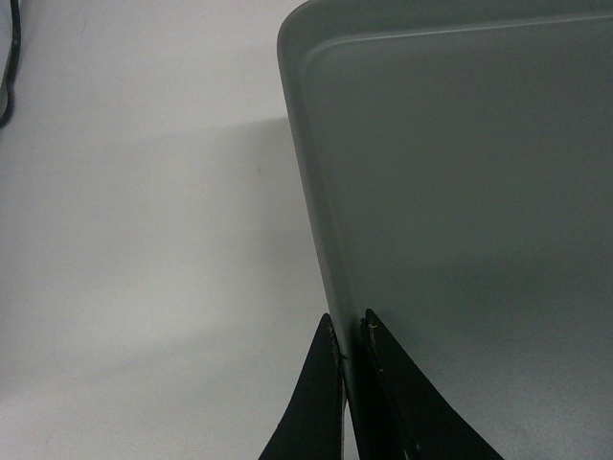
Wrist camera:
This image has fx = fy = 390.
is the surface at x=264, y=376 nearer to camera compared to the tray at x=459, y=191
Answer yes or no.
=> no
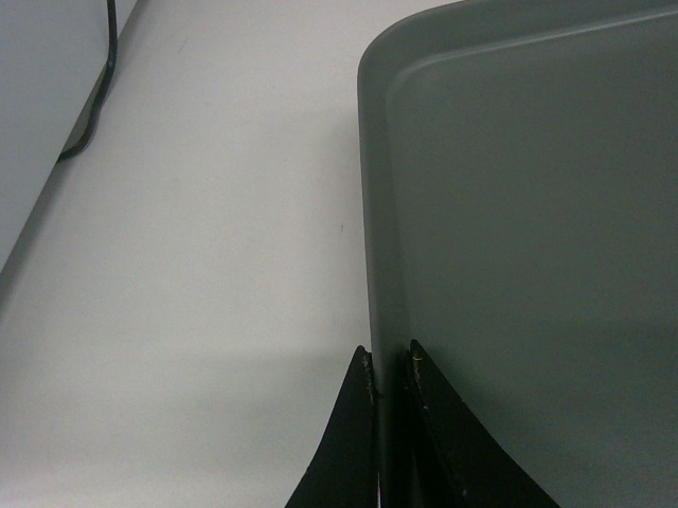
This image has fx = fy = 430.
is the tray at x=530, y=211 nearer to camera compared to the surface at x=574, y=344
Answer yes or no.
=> no
